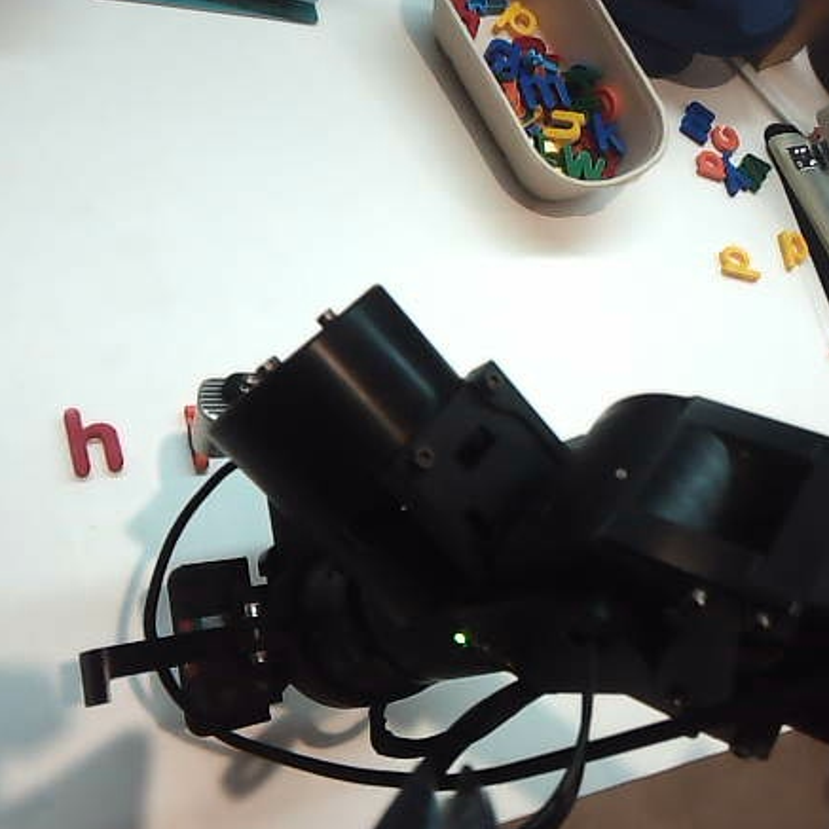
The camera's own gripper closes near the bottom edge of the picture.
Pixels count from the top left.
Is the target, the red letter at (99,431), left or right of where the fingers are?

left

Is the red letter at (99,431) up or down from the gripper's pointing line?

Shift down.

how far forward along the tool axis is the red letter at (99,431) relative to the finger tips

The red letter at (99,431) is 28.6 cm ahead.

